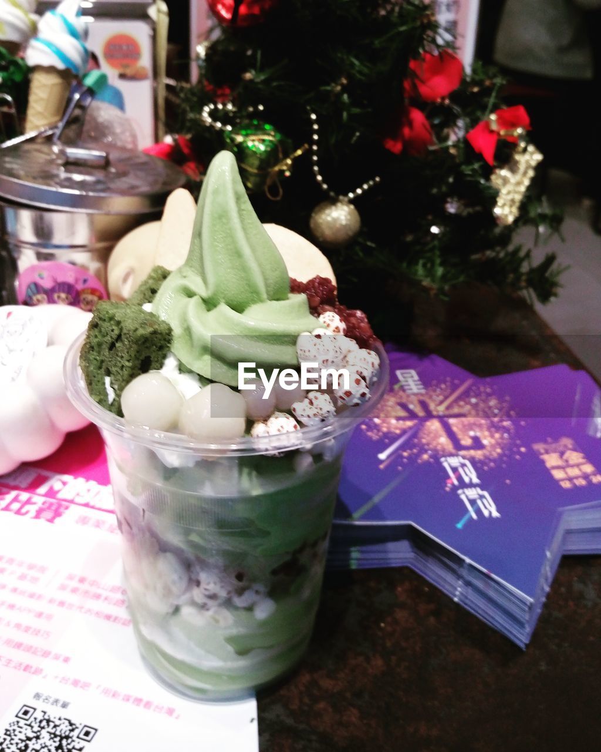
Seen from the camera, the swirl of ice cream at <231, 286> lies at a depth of 306 mm.
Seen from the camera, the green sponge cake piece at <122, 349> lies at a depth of 289 mm.
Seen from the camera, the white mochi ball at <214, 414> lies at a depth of 277 mm.
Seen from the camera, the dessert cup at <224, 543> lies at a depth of 294 mm.
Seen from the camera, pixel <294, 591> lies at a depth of 316 mm.
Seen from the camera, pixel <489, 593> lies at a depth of 354 mm.
